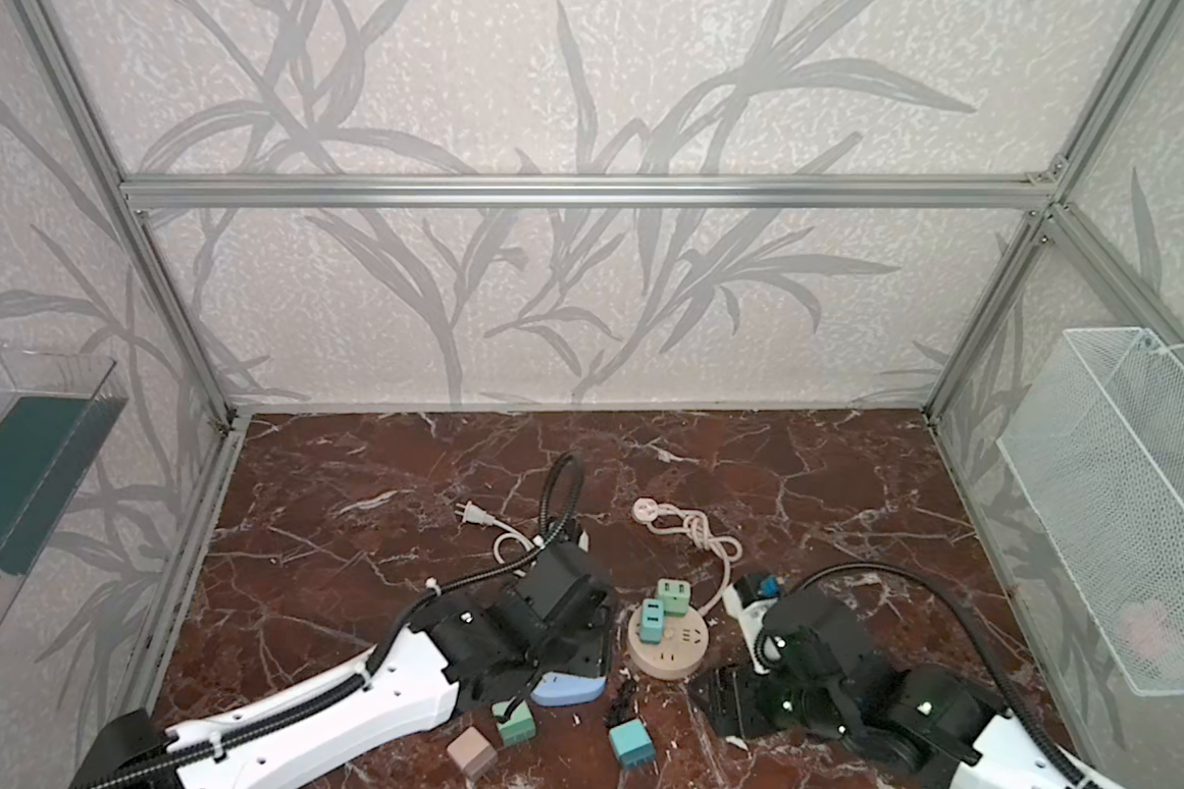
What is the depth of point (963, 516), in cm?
111.3
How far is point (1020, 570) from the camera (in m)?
1.090
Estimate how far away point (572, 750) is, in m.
0.885
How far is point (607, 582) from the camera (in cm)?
61.0
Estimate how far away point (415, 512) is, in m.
1.110
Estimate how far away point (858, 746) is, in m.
0.563
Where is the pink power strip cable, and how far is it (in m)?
(663, 520), 1.096 m
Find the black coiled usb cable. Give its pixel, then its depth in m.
(625, 705), 0.907 m
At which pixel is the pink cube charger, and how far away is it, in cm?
(472, 754), 85.4 cm
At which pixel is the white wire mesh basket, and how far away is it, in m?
(1166, 571), 0.802 m
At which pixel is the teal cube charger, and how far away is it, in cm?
(634, 748), 86.2 cm
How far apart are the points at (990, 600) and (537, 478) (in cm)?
65.5
